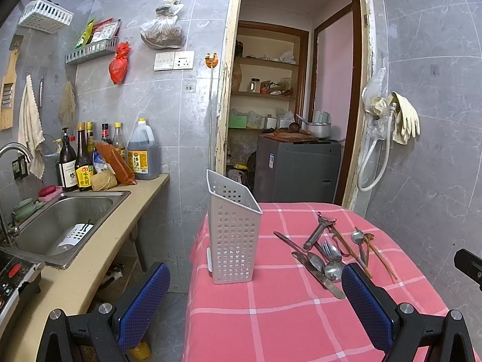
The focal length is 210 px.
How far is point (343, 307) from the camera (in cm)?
28.8
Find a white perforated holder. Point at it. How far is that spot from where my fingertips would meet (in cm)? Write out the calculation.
Where the fingertips would meet: pixel (255, 259), depth ≈ 13.1 cm
White perforated holder: pixel (233, 236), depth ≈ 30.3 cm
Ahead = object depth - fingertip depth = 30.3 - 13.1 = 17.2 cm
Right of the fingertips ≈ -3.3 cm
Down from the fingertips ≈ 1.2 cm
Total distance = √(ahead² + right² + down²) = √(17.2² + (-3.3)² + 1.2²) = 17.6 cm
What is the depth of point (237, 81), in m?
1.878
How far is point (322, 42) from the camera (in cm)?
147.7
